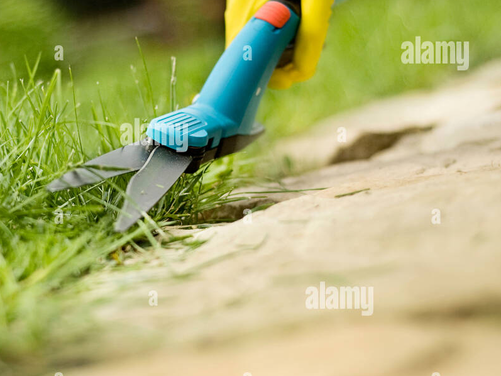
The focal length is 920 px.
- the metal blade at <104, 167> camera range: 71.4cm
